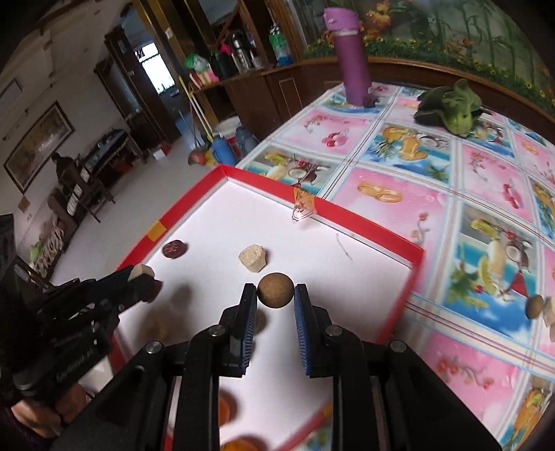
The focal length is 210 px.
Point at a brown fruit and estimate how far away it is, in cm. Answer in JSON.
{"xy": [276, 288], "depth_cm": 11.0}
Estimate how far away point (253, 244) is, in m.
0.192
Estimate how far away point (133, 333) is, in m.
0.183
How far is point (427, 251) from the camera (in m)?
0.156
